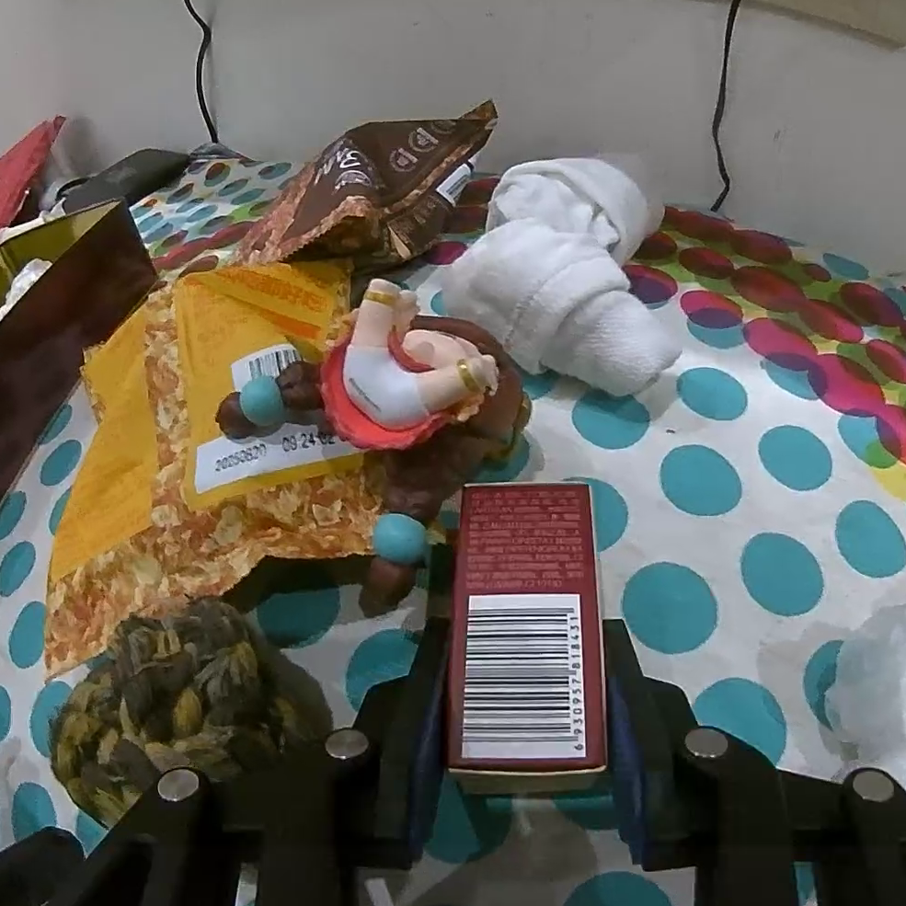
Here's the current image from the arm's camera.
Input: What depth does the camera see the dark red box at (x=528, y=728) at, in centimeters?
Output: 9.1
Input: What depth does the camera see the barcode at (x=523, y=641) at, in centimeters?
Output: 10.2
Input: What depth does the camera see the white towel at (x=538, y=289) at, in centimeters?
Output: 15.5
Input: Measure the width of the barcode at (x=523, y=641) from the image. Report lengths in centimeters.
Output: 2.1
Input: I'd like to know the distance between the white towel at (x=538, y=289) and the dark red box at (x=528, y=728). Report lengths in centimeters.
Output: 11.7
